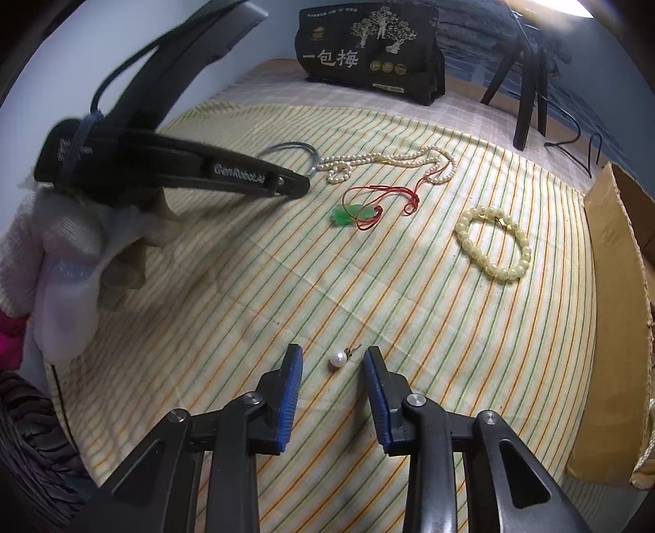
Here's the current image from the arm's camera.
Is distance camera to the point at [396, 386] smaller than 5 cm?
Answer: nope
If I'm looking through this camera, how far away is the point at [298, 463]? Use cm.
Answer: The point at [298, 463] sits about 10.3 cm away.
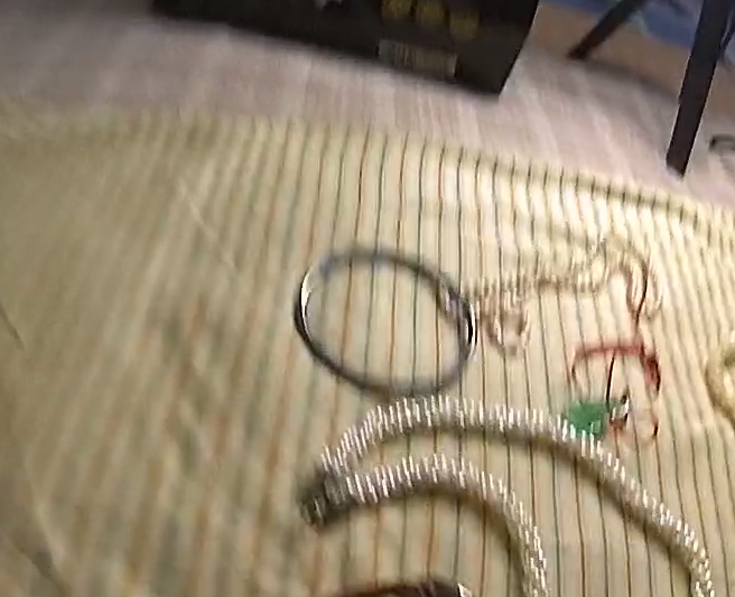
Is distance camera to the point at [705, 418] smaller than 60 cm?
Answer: yep
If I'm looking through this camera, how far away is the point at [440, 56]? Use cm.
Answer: The point at [440, 56] sits about 39.7 cm away.
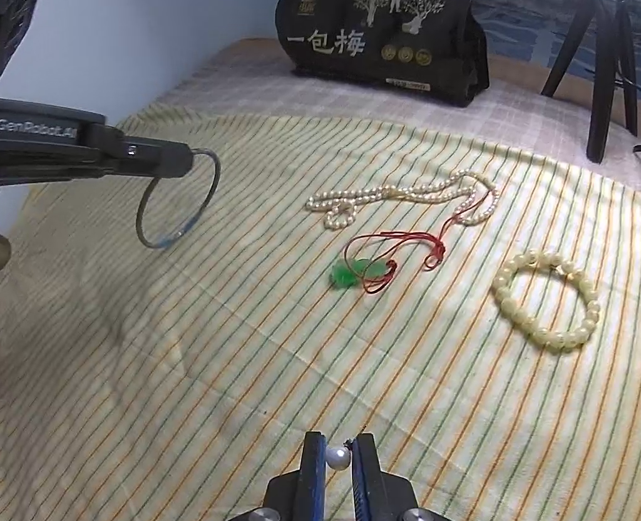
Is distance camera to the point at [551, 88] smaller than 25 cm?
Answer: nope
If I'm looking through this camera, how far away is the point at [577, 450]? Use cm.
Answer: The point at [577, 450] sits about 11.8 cm away.
